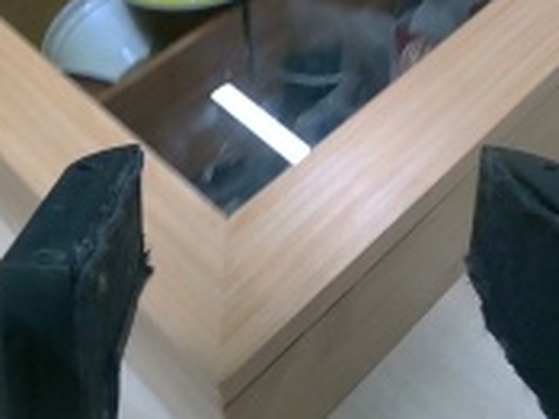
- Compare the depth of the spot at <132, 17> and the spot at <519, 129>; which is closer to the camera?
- The spot at <519, 129>
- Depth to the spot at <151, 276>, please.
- Approx. 13.1 centimetres
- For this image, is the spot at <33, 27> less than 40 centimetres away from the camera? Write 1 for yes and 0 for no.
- 1
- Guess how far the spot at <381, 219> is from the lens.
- Approx. 13.7 centimetres
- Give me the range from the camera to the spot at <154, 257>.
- Approx. 13.3 centimetres
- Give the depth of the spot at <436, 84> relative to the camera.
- Approx. 15.6 centimetres
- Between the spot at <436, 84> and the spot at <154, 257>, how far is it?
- Approx. 7.3 centimetres
